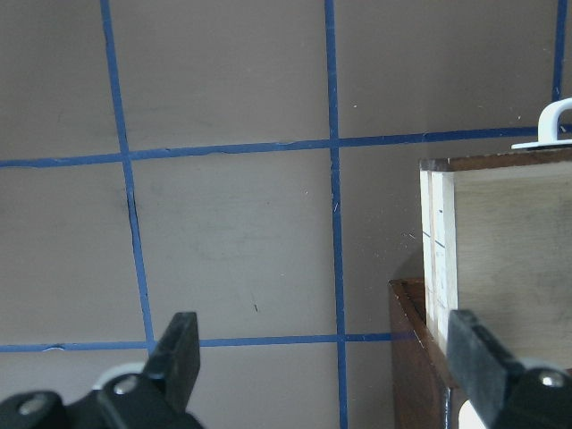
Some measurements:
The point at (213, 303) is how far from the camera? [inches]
20.2
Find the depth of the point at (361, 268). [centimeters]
49.6
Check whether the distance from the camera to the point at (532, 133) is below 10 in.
Nope
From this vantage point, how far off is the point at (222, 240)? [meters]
0.497
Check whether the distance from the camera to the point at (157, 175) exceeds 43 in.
Nope
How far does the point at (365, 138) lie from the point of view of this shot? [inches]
18.4
